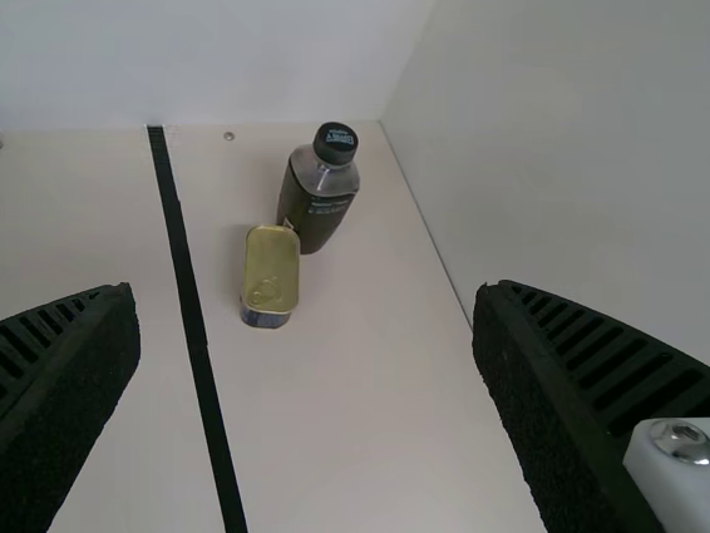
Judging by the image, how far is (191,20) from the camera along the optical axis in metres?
0.50

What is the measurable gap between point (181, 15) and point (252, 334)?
333mm

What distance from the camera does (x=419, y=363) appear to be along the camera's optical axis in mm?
550

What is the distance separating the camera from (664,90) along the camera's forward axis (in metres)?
0.36

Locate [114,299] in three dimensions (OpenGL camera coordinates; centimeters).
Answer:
(-5.1, -0.7, -10.3)

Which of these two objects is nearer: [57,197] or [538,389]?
[538,389]

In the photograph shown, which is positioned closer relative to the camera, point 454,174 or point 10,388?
point 10,388

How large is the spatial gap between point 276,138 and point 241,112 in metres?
0.06

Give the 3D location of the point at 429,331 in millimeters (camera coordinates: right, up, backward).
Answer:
(86, -76, -575)

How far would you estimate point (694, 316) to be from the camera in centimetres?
36.9

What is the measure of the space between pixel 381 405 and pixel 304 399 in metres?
0.08

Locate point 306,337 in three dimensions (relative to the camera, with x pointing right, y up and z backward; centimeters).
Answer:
(-5.2, -7.6, -52.4)

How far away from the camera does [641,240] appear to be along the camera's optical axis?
1.304 feet

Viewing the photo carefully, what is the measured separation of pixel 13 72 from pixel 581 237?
0.57 metres

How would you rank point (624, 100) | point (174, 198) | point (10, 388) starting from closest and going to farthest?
1. point (10, 388)
2. point (624, 100)
3. point (174, 198)

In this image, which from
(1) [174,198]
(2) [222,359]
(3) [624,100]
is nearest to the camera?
(3) [624,100]

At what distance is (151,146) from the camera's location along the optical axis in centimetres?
58.5

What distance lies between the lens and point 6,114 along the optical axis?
0.52m

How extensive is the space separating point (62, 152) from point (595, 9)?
55.2 cm

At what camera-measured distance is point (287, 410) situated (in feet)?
1.57

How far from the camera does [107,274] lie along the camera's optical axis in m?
0.49

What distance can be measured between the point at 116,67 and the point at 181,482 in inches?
16.70

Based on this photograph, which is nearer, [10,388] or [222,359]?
[10,388]
